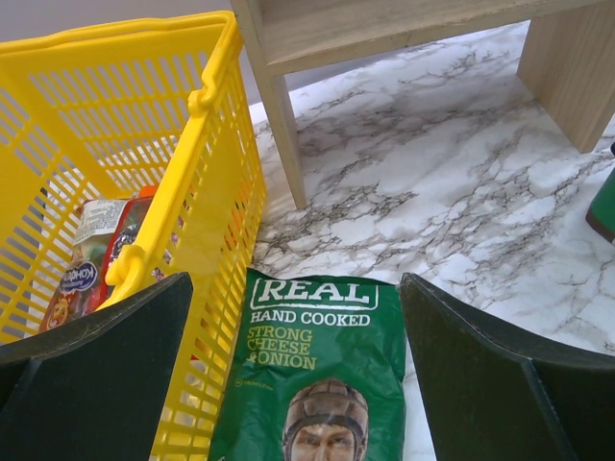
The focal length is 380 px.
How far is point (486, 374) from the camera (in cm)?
7.9
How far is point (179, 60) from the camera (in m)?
0.410
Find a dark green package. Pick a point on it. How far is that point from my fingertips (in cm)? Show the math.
Where the fingertips would meet: at (293, 282), depth ≈ 14.9 cm
Dark green package: at (314, 394), depth ≈ 33.6 cm
Ahead = object depth - fingertip depth = 33.6 - 14.9 = 18.7 cm
Right of the fingertips ≈ 1.0 cm
Down from the fingertips ≈ 12.4 cm
Distance = sqrt(ahead^2 + right^2 + down^2) = sqrt(18.7^2 + 1.0^2 + 12.4^2) = 22.5 cm
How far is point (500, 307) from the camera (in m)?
0.395
